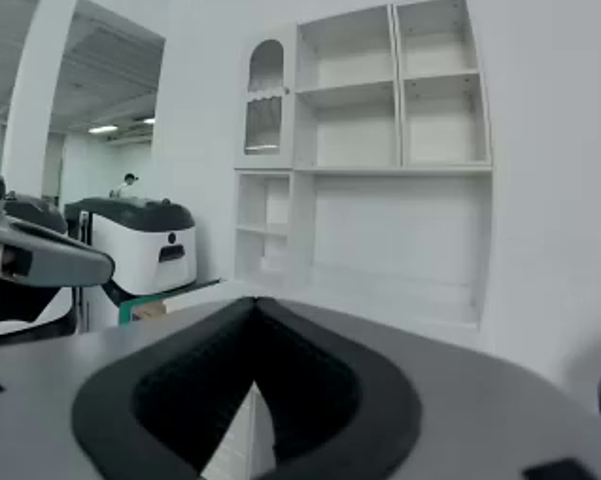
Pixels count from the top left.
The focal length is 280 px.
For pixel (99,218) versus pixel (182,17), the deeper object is pixel (182,17).
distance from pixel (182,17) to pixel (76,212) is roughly 166.0 centimetres
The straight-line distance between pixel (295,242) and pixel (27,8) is 285.4 centimetres.
